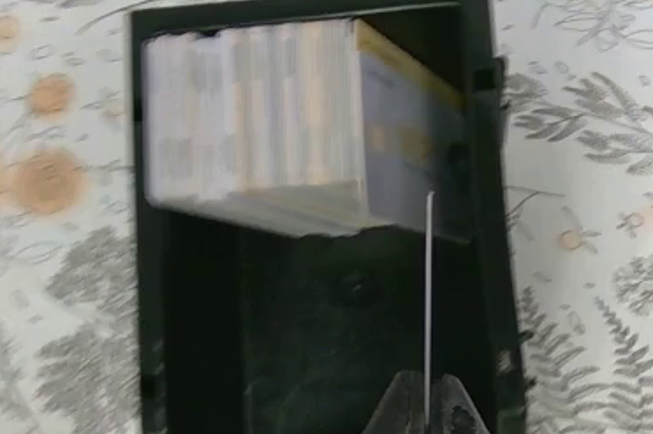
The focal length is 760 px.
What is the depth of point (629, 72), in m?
0.316
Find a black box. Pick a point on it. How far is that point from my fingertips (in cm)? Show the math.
Where the fingertips would meet: at (429, 392), depth ≈ 14.9 cm
Black box: at (284, 317), depth ≈ 31.6 cm
Ahead = object depth - fingertip depth = 31.6 - 14.9 = 16.7 cm
Right of the fingertips ≈ -6.1 cm
Down from the fingertips ≈ -1.1 cm
Total distance = √(ahead² + right² + down²) = √(16.7² + (-6.1)² + (-1.1)²) = 17.8 cm
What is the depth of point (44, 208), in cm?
32.5
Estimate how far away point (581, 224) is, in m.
0.312
